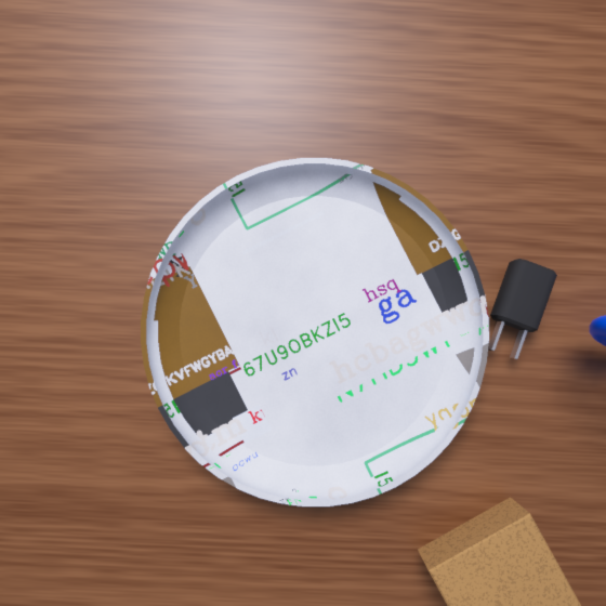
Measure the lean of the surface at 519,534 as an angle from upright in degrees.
90°
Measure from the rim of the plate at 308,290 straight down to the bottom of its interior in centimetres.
1.4 cm
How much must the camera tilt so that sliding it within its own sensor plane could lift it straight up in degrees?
87°
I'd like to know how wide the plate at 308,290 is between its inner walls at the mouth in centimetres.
17.0 cm
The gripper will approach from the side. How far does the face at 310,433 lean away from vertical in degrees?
90°
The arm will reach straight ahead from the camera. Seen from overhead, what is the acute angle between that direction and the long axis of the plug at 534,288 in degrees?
17°
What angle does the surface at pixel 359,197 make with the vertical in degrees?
62°
